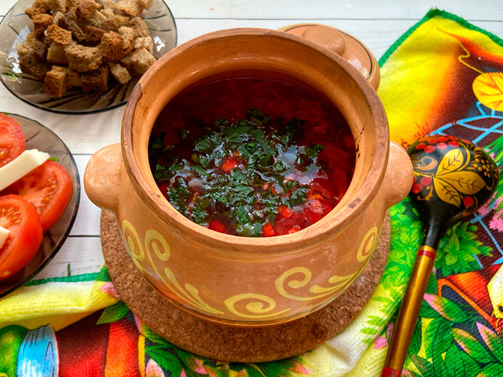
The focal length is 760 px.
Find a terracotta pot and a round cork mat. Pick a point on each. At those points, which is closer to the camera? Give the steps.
Terracotta pot: at (233, 258), depth ≈ 42.7 cm
Round cork mat: at (233, 335), depth ≈ 53.8 cm
Compare the depths: 42.7 < 53.8
Closer to the camera: terracotta pot
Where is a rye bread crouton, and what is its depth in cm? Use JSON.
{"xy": [83, 58], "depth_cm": 64.5}
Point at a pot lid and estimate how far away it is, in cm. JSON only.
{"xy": [340, 47], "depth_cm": 59.3}
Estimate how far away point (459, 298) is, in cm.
57.5
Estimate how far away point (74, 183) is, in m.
0.608
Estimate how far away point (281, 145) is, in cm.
50.0
